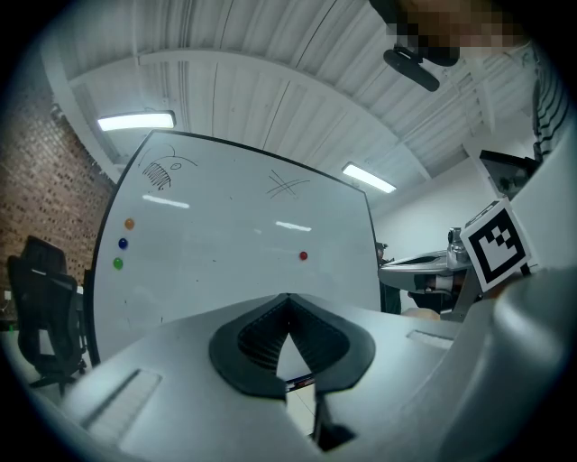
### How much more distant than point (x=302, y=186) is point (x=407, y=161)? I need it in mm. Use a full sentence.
The additional distance from the camera to point (x=407, y=161), beyond point (x=302, y=186), is 1236 mm.

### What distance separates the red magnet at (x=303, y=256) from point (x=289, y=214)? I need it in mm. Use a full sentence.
The distance of the red magnet at (x=303, y=256) from point (x=289, y=214) is about 165 mm.

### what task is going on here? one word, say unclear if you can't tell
Unclear

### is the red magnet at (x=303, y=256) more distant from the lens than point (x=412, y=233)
no

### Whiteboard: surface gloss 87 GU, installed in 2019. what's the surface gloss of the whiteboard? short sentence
The whiteboard's surface gloss is 87 GU.

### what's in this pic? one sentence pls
A fisheye view over a black gripper facing a large whiteboard with a few coloured round magnets and some marker scribbles, with a brick wall and office chair on the left and a black-and-white fiducial marker on the right.

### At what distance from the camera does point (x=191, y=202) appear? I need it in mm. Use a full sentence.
Point (x=191, y=202) has a depth from the camera of 363 mm.

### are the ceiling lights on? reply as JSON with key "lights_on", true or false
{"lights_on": true}

